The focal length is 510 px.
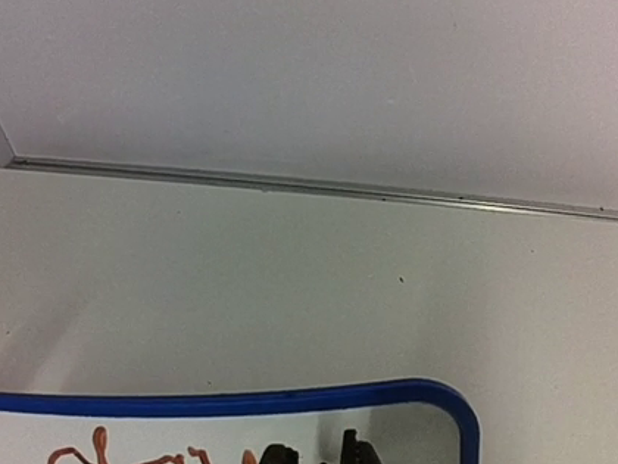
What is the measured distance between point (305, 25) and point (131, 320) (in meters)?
0.31

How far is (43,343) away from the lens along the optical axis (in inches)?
16.74

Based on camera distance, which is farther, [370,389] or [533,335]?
[533,335]

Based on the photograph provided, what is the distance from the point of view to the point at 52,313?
0.46 metres

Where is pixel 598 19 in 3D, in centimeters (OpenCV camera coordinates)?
(23.9, -17.3, 34.6)

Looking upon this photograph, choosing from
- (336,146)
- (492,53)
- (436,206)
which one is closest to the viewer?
(492,53)

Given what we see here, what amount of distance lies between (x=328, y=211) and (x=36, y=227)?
1.176 feet

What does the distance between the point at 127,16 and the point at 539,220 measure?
0.47 meters

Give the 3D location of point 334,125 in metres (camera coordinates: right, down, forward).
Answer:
(0.026, -0.108, 0.510)

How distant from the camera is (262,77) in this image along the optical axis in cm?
49.5

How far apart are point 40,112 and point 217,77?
31.3 cm

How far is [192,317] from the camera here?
0.43 meters

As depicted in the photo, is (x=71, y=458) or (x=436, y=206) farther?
(x=436, y=206)

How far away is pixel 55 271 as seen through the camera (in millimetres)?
496

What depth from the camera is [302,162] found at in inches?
21.93

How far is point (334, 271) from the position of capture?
1.464 feet

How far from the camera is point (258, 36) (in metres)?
0.46

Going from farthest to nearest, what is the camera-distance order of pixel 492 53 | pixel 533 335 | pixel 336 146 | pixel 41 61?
pixel 41 61
pixel 336 146
pixel 492 53
pixel 533 335

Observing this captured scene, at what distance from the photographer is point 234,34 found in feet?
1.54

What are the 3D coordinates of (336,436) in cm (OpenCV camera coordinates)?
(0.8, 6.1, 14.3)

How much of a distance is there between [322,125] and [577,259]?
0.929 ft

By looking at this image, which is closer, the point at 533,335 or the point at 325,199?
the point at 533,335

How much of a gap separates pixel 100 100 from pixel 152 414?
0.54m
